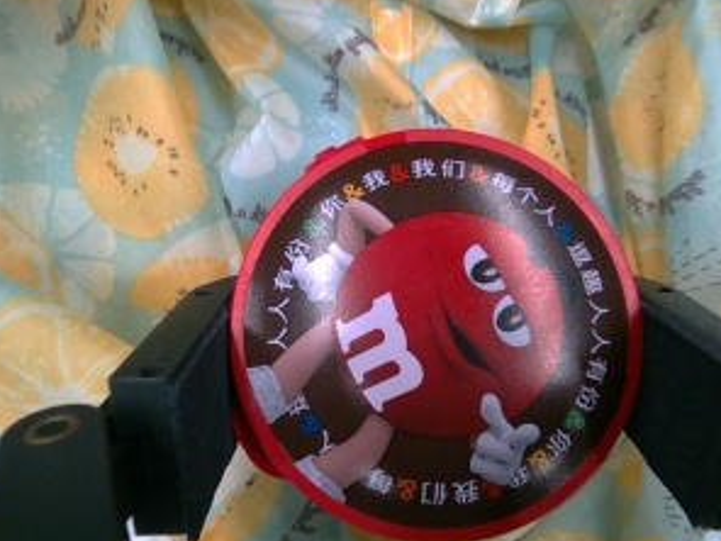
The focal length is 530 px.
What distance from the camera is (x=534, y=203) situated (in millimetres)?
82

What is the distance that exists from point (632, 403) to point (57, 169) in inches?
6.25

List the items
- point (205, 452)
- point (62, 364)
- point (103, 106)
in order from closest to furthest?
point (205, 452), point (62, 364), point (103, 106)

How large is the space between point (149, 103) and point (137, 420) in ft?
0.335

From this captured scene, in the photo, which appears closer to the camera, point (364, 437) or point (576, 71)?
point (364, 437)

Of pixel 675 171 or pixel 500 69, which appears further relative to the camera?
pixel 500 69

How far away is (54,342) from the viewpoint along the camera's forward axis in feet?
0.393

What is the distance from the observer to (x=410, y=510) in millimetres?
81

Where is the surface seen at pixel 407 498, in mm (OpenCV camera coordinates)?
(7, 35, 81)

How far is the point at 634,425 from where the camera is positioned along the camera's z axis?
0.086m

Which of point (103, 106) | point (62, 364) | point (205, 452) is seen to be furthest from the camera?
point (103, 106)

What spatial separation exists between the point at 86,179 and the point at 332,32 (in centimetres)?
8.6

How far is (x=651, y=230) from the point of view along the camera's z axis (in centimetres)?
15.7

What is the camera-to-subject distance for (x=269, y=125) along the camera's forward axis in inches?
6.41

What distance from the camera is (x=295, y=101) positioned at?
0.170m

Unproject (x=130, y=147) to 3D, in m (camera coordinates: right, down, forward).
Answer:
(-0.063, -0.034, 0.147)

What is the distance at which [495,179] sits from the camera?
3.22 inches

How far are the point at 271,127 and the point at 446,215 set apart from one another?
0.097 meters

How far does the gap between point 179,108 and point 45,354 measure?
0.070 metres

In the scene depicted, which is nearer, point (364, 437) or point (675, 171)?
point (364, 437)

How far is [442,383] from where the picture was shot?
82mm

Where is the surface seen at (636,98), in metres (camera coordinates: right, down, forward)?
(0.085, -0.053, 0.159)

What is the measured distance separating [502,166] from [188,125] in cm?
12.4
